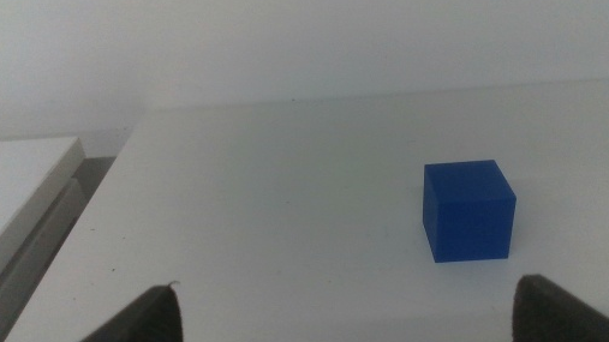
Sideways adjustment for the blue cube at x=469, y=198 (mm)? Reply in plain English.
To line the gripper up with the blue cube at x=469, y=198, it needs to move 86 mm to the right.
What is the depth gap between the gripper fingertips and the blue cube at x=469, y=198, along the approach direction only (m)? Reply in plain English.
To be level with the blue cube at x=469, y=198, the gripper must still advance 0.222 m.
